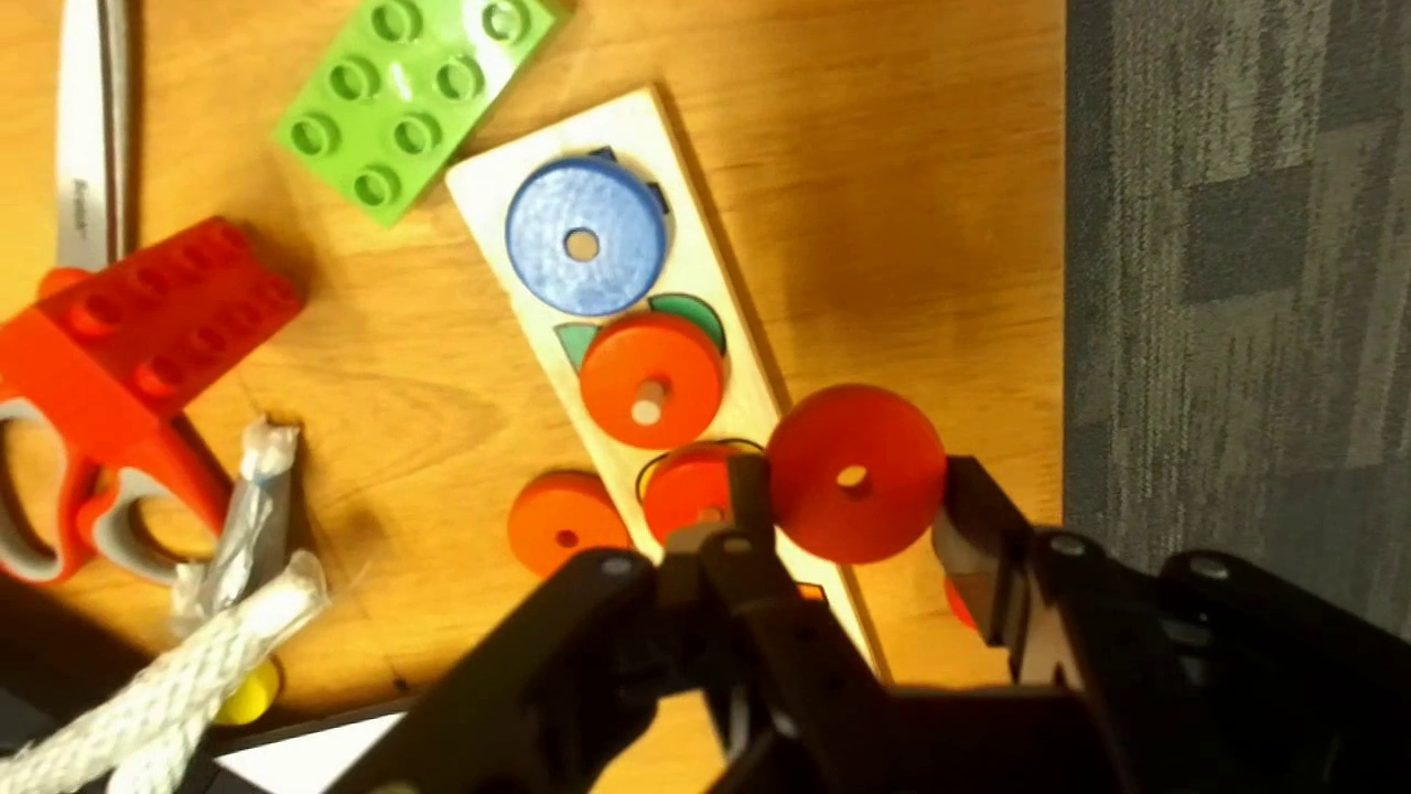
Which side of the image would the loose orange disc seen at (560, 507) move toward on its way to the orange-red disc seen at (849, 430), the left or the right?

Right.

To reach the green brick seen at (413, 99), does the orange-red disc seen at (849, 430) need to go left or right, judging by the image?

Left.

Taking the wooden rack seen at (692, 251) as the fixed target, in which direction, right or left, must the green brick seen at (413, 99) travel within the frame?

Right.

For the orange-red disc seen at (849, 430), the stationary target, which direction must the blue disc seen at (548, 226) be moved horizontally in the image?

Right.

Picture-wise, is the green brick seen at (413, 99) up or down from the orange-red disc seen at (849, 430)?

Up.

